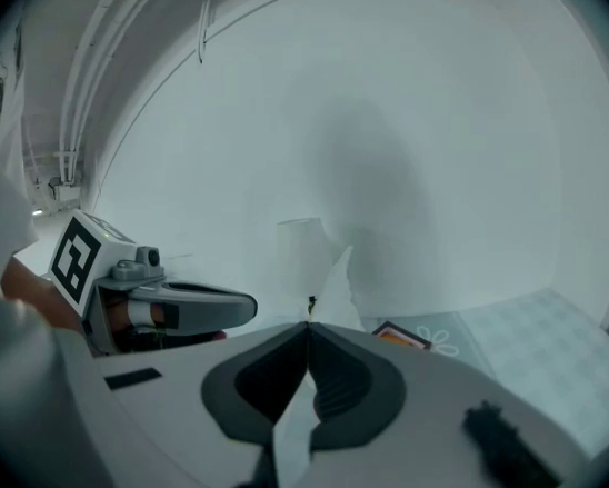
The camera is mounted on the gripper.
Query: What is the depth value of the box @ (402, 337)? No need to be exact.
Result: 33 cm
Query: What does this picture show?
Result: A wide-angle view from a gripper shows its dark jaws holding a thin white sheet, with another marker-tagged device on the left, a pale lamp-like object against a white wall, and a light patterned cloth on the right.
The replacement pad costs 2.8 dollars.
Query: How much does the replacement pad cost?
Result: The replacement pad costs 2.8 dollars.
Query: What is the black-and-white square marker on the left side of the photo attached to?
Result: A second hand-held gripper device
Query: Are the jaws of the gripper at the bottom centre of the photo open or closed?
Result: The gripper's jaws are closed at their tips.
